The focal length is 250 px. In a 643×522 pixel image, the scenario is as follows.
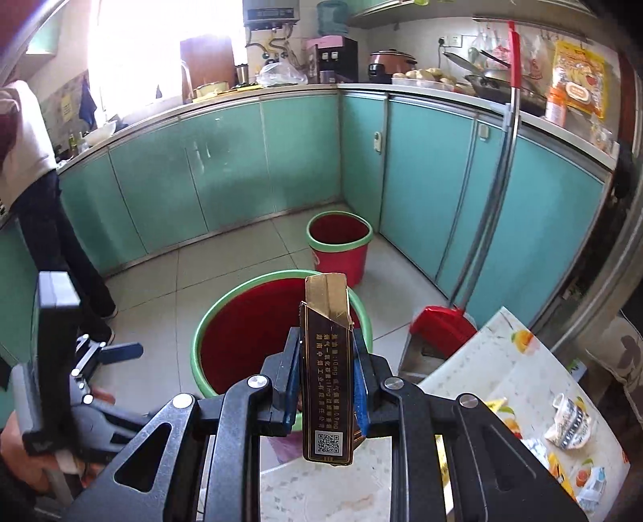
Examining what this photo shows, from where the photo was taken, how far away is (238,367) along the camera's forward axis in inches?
16.23

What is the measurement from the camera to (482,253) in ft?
1.70

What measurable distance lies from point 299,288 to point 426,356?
58.7 centimetres

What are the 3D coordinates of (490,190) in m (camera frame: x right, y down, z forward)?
(0.403, -0.195, 0.472)

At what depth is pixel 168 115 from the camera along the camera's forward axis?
2.689 feet

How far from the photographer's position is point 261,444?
0.58 meters

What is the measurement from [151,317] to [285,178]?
100.6 centimetres

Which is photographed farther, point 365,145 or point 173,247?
point 173,247

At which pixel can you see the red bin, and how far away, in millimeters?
(257, 341), 449 millimeters

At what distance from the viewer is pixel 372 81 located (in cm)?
98.9

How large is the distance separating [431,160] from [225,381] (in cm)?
87.7

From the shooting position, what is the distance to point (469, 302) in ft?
2.57

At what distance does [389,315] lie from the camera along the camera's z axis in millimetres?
901

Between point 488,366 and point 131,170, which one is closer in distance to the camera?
point 488,366

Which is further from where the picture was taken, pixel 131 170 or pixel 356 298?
pixel 131 170

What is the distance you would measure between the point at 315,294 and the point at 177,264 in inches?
52.55

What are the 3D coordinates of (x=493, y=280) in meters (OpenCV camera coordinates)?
(0.547, 0.030, 0.656)

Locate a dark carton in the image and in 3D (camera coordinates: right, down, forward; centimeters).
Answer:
[328,374], at (0.2, 4.1, 9.4)

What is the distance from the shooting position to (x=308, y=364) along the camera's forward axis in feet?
0.32
